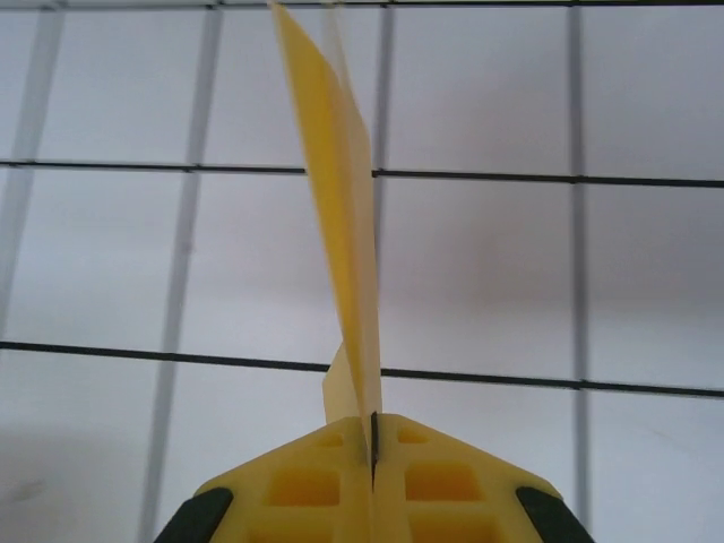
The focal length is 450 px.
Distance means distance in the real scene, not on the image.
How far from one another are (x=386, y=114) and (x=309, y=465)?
20.2 centimetres

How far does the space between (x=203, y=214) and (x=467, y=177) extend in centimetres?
13.9

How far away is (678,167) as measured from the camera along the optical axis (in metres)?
0.219

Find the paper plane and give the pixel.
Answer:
[338,204]

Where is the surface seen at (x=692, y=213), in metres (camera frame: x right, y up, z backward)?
(0.161, 0.031, -0.214)

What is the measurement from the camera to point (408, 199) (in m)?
0.227

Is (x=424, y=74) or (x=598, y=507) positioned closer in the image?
(x=598, y=507)

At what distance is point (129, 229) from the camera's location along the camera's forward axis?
0.237 meters

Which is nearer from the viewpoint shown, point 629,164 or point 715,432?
point 715,432

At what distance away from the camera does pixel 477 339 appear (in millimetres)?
213

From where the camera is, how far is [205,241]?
0.233 m

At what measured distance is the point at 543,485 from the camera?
63 millimetres

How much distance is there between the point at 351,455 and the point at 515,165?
192mm

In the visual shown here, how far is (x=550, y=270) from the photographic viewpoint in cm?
21.6

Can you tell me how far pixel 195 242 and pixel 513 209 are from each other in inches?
6.44

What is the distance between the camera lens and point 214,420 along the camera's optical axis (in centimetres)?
21.7

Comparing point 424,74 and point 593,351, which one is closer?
point 593,351

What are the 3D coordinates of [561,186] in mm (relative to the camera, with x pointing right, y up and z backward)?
(100, 45, -222)
